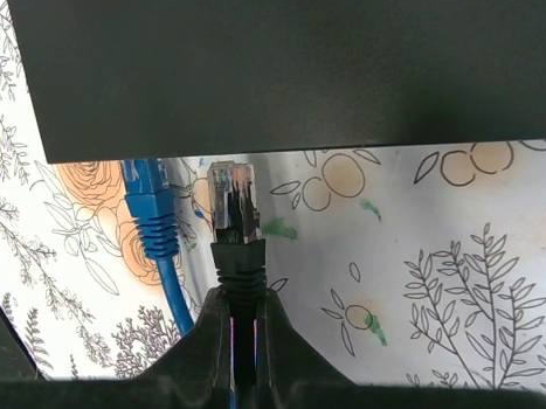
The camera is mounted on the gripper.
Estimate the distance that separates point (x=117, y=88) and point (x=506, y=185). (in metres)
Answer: Around 0.101 m
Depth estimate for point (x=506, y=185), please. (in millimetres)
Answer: Around 111 mm
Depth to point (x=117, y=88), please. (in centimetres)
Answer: Around 12.3 cm
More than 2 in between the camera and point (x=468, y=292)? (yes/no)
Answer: Yes
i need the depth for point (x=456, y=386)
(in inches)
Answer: Around 5.1 in
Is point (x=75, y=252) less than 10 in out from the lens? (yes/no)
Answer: Yes
